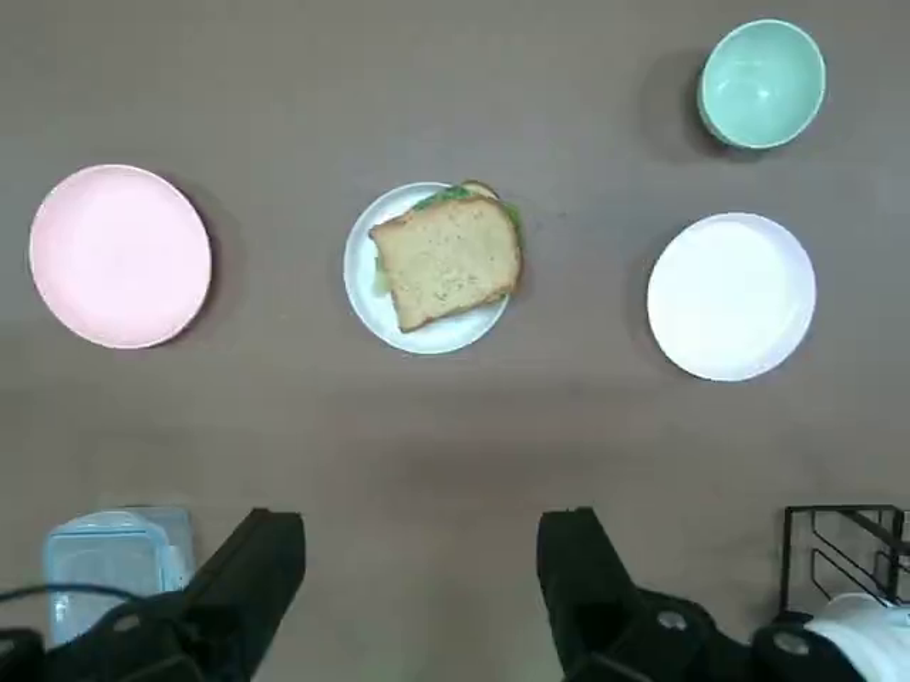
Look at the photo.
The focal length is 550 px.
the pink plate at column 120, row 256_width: 0.198 m
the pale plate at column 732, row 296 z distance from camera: 0.612 m
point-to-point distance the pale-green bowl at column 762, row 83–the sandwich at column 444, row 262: 0.387 m
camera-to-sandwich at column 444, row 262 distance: 0.541 m
